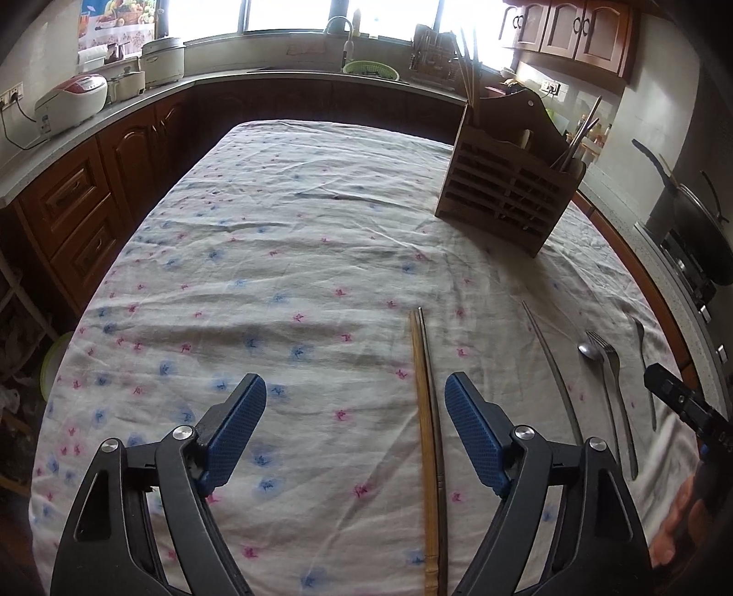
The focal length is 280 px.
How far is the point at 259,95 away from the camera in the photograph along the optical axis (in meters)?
1.052

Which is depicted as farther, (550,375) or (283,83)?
(283,83)

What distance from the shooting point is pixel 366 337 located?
0.192 metres

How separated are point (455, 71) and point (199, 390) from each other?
192.0cm

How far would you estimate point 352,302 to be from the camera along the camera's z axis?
21.0cm

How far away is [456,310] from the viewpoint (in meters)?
0.220

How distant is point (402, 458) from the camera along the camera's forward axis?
14.2 centimetres

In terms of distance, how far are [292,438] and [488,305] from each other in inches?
7.56

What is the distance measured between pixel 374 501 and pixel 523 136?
352mm

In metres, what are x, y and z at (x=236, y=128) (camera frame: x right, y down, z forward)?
(-0.232, -0.344, 0.456)

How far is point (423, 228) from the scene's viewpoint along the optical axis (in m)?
0.292

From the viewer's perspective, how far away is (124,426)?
0.395 ft

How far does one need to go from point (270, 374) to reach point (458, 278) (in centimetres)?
18.1

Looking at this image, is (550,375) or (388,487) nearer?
(388,487)

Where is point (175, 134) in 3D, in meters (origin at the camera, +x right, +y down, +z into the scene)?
(-0.830, -0.779, 0.961)

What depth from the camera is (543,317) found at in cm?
23.4

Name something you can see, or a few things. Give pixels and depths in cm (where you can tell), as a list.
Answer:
- spoon [589,351]: 20.9 cm
- fork [615,366]
- floral cloth [284,257]: 23.2 cm
- single metal chopstick [554,371]: 19.4 cm
- wooden chopstick [424,436]: 15.2 cm
- wooden utensil holder [506,193]: 26.3 cm

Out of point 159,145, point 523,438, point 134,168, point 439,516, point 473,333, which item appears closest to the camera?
point 523,438
